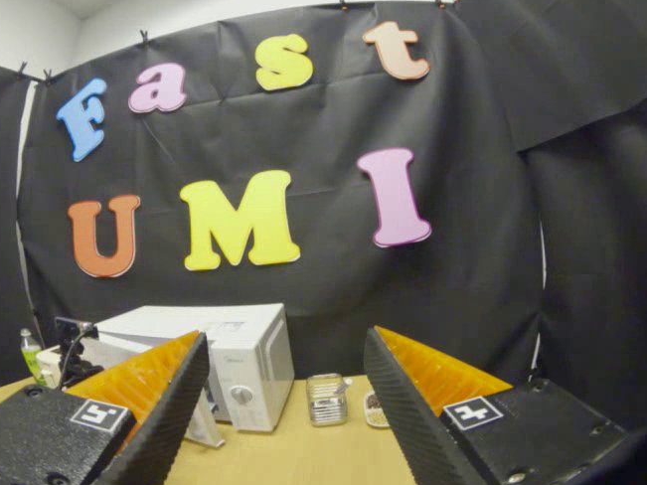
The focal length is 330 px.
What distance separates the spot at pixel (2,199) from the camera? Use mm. Looks like 771 millimetres.
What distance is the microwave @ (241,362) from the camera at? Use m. 0.521 metres, roughly.
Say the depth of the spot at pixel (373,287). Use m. Roughly 0.875 metres.
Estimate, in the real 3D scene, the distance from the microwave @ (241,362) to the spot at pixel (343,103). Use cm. About 81.2 centimetres.
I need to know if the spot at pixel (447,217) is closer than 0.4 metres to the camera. No.
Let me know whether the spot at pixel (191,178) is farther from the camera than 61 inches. No.
